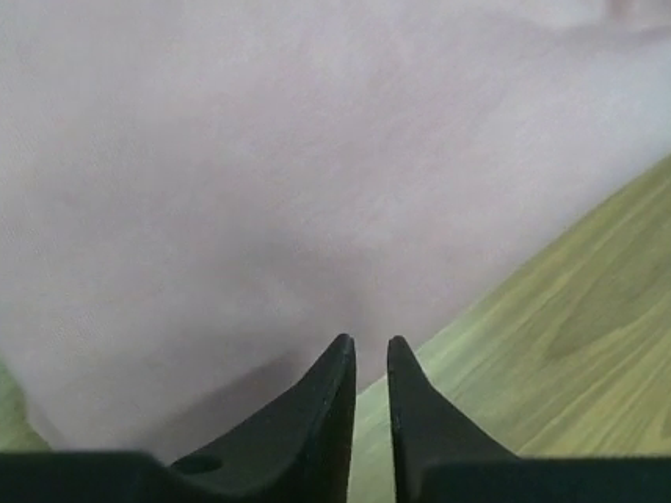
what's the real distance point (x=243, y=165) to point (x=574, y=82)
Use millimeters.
Approximately 130 millimeters.
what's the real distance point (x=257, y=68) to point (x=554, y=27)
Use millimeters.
Approximately 120 millimeters.
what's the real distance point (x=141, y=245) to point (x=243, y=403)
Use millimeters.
Approximately 54 millimeters.
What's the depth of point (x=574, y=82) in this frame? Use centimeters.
Approximately 22.6 centimeters.
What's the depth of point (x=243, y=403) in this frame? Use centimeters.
I'd estimate 18.1 centimeters.
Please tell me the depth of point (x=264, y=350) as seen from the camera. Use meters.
0.186 meters from the camera.
